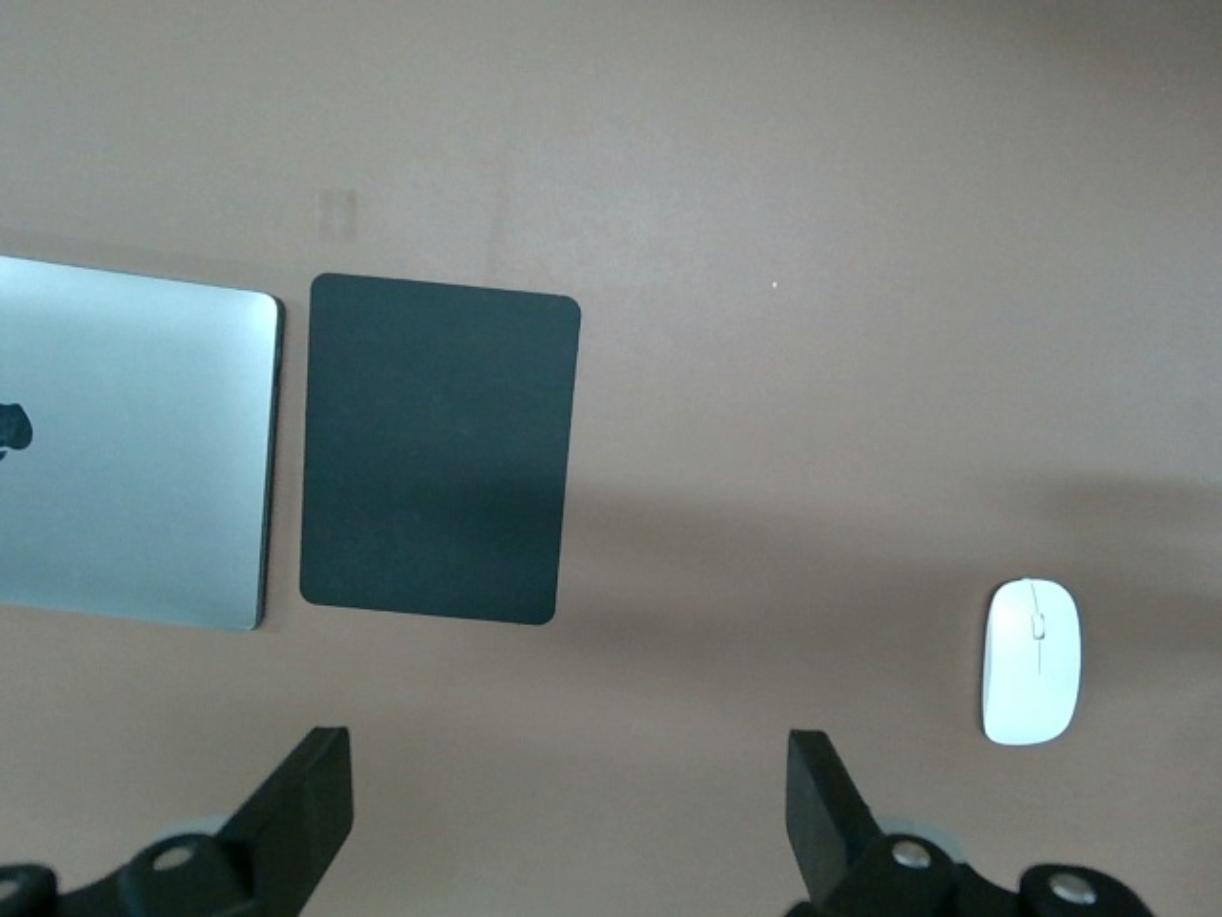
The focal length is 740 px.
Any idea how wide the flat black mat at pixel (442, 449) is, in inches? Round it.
Around 6in
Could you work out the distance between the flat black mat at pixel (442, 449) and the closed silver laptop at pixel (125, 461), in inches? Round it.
Around 7in
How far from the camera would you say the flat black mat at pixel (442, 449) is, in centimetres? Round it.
Around 46cm
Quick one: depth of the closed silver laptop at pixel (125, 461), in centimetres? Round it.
Around 44cm
